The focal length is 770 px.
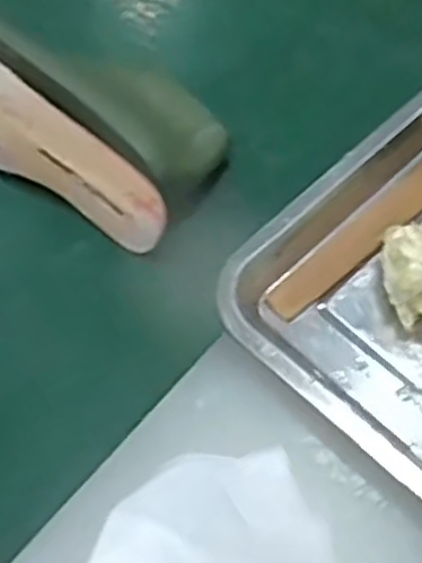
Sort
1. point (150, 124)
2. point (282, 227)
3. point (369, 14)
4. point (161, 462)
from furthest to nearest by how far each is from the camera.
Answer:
point (369, 14)
point (150, 124)
point (282, 227)
point (161, 462)

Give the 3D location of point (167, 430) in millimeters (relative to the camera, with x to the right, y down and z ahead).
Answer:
(-23, 82, 421)

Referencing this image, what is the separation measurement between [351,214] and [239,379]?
5.03 inches

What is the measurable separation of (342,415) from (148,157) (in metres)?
0.215

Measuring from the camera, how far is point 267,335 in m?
0.438

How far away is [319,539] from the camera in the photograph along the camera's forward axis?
254 millimetres

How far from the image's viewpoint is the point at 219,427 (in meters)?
0.420

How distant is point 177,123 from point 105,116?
4.9 centimetres

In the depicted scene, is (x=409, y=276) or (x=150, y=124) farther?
(x=150, y=124)

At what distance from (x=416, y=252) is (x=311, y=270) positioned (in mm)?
69

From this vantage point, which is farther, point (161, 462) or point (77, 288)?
point (77, 288)

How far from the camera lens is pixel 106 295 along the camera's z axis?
1.730 ft

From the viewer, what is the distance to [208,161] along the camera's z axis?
0.541 m

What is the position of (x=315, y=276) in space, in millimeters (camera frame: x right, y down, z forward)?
(64, -2, 465)

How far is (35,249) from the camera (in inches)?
21.30

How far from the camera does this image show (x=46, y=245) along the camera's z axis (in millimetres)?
541

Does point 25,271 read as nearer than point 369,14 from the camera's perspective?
Yes

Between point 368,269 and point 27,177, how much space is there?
246mm

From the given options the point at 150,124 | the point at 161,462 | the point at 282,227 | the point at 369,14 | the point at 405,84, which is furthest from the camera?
the point at 369,14

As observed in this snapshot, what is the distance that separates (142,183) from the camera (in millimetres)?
515

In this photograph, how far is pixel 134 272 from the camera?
530 millimetres

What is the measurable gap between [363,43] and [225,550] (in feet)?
1.652

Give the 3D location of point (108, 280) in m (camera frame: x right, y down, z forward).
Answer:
(-0.067, 0.001, 0.530)
